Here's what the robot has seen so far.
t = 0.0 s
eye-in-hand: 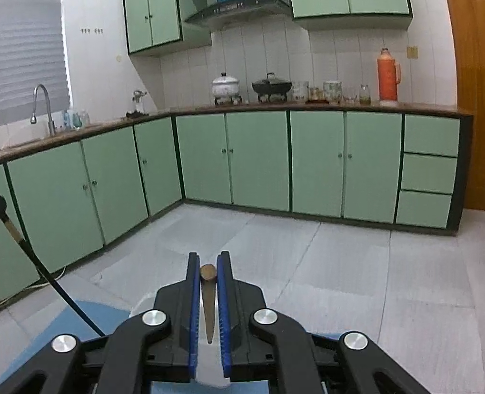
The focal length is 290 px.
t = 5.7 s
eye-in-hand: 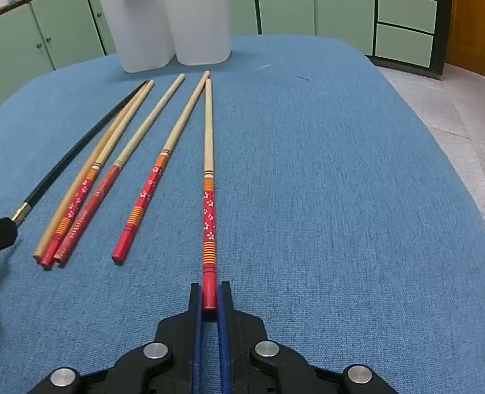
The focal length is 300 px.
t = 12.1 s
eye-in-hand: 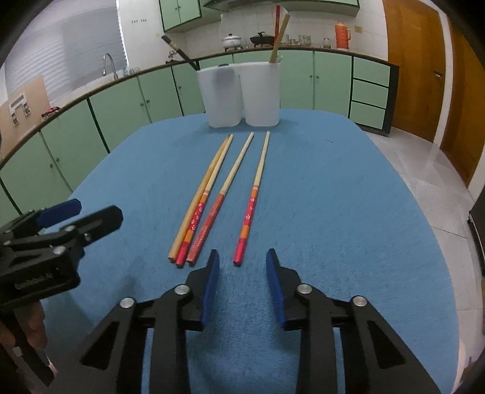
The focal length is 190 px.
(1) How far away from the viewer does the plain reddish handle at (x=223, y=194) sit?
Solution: 0.6 feet
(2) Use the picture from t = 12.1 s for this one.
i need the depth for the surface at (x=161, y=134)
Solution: 1.2 feet
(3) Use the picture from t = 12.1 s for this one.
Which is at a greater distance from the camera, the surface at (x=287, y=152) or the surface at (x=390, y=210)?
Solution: the surface at (x=287, y=152)
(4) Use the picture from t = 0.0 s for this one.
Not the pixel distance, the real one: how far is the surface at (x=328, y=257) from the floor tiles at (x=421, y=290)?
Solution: 1.9 feet
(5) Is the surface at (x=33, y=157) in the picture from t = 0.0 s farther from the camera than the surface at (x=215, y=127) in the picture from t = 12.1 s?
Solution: yes
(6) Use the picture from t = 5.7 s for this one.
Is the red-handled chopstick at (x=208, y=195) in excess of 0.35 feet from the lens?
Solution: yes
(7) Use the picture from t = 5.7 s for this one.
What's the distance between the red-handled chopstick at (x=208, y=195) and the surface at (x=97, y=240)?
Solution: 0.2 feet
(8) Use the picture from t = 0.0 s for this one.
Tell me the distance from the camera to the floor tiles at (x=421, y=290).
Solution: 3.9 feet
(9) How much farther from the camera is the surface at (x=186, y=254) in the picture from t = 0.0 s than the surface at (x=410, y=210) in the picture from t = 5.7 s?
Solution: 5.1 feet
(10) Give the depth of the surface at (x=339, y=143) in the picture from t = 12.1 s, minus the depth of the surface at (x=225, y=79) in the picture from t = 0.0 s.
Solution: -6.2 feet
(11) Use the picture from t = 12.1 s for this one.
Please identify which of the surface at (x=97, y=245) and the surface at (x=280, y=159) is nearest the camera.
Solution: the surface at (x=97, y=245)
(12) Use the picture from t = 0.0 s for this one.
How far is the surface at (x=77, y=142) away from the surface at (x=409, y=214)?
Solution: 6.8 feet
